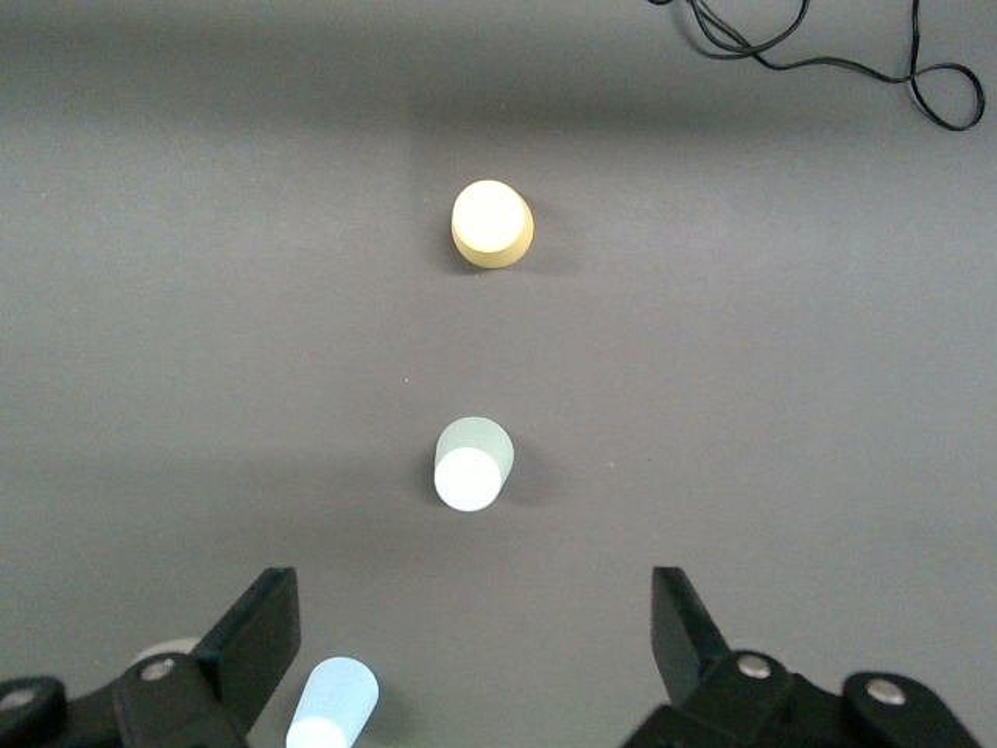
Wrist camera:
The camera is 57.8 centimeters above the tabletop.
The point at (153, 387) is 0.0 centimeters above the tabletop.
